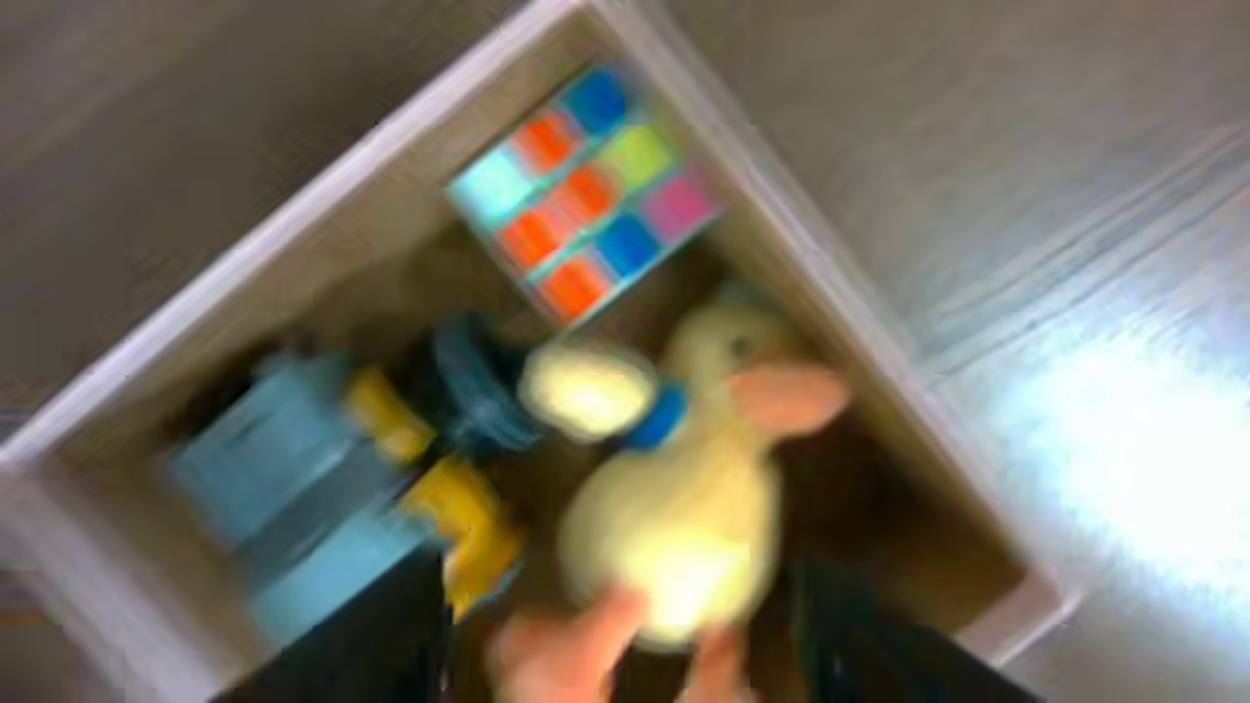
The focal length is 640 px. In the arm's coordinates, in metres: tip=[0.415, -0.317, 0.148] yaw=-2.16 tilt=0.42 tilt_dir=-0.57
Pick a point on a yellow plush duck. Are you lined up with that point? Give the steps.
Yellow plush duck: at (682, 487)
Spot straight below the gripper: (628, 451)
Offset right in the image ≈ 0.016 m
Offset up in the image ≈ -0.009 m
Image right, in the arm's axes = (cos(yaw), sin(yaw)) = (cos(-2.16), sin(-2.16)) = (-0.556, -0.831)
Image up, in the arm's axes = (-sin(yaw), cos(yaw)) = (0.831, -0.556)
Move = offset right × image right + offset up × image up = 0.016 × (-0.556, -0.831) + (-0.009) × (0.831, -0.556) = (-0.016, -0.008) m
New position = tip + move = (0.415, -0.317) + (-0.016, -0.008) = (0.399, -0.325) m
Distance to move = √((-0.016)² + (-0.008)²) = 0.018 m
Lined up (within 0.02 m)? 0.018 < 0.02, so yes
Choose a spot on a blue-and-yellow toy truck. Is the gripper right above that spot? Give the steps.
Blue-and-yellow toy truck: at (321, 496)
Spot straight below the gripper: (628, 451)
Offset right in the image ≈ -0.087 m
Offset up in the image ≈ -0.010 m
Image right, in the arm's axes = (cos(yaw), sin(yaw)) = (cos(-2.16), sin(-2.16)) = (-0.556, -0.831)
Image up, in the arm's axes = (-sin(yaw), cos(yaw)) = (0.831, -0.556)
Move = offset right × image right + offset up × image up = -0.087 × (-0.556, -0.831) + (-0.010) × (0.831, -0.556) = (0.040, 0.078) m
New position = tip + move = (0.415, -0.317) + (0.040, 0.078) = (0.455, -0.239) m
Distance to move = √(0.040² + 0.078²) = 0.088 m
Lined up (within 0.02 m)? 0.088 ≥ 0.02, so no
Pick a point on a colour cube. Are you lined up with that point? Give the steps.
Colour cube: at (583, 186)
Spot straight below the gripper: (628, 451)
Offset right in the image ≈ -0.014 m
Offset up in the image ≈ 0.078 m
Image right, in the arm's axes = (cos(yaw), sin(yaw)) = (cos(-2.16), sin(-2.16)) = (-0.556, -0.831)
Image up, in the arm's axes = (-sin(yaw), cos(yaw)) = (0.831, -0.556)
Move = offset right × image right + offset up × image up = -0.014 × (-0.556, -0.831) + 0.078 × (0.831, -0.556) = (0.073, -0.032) m
New position = tip + move = (0.415, -0.317) + (0.073, -0.032) = (0.488, -0.349) m
Distance to move = √(0.073² + (-0.032)²) = 0.080 m
Lined up (within 0.02 m)? 0.080 ≥ 0.02, so no
